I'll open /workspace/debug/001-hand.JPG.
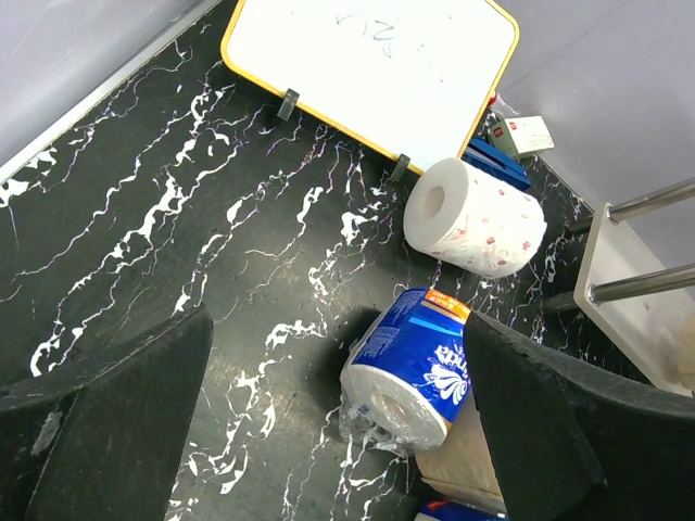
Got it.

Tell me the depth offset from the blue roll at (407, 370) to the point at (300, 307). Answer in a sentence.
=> The range offset of the point at (300, 307) beyond the blue roll at (407, 370) is 7.3 cm.
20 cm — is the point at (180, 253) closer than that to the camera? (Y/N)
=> N.
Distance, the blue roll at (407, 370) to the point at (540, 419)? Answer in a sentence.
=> Taking depth into account, the blue roll at (407, 370) and the point at (540, 419) are 25.6 cm apart.
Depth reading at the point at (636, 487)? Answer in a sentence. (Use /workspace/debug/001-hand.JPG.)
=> Relative to the camera, the point at (636, 487) sits at a depth of 6.2 cm.
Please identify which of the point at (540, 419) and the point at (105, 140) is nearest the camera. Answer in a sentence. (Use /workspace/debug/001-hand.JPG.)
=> Of the point at (540, 419) and the point at (105, 140), the shallower in depth is the point at (540, 419).
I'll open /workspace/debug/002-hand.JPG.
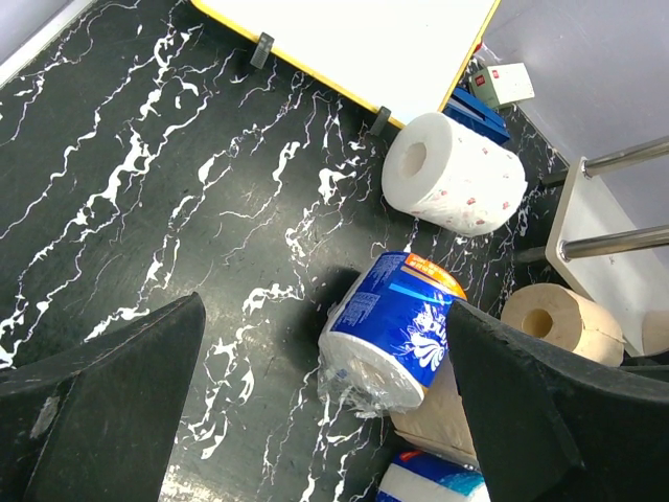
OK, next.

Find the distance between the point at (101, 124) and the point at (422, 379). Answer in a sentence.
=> From the point at (101, 124) to the point at (422, 379) it is 33.1 cm.
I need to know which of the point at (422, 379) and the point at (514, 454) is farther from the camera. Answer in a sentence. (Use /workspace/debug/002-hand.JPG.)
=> Depth comparison of the point at (422, 379) and the point at (514, 454): the farther is the point at (422, 379).
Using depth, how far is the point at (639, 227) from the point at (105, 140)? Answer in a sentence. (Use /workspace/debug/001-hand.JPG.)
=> A string stretched from the point at (639, 227) to the point at (105, 140) would measure 85.2 cm.
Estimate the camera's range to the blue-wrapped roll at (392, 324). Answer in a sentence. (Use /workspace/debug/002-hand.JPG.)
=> The distance between the lens and the blue-wrapped roll at (392, 324) is 33.3 cm.
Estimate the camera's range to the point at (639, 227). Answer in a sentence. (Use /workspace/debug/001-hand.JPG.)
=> In camera coordinates, the point at (639, 227) has a depth of 76.8 cm.
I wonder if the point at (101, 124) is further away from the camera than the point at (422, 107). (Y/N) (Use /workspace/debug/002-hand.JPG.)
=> N.
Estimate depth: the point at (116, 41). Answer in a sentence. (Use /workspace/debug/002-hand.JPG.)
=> The range from the camera to the point at (116, 41) is 34.2 cm.
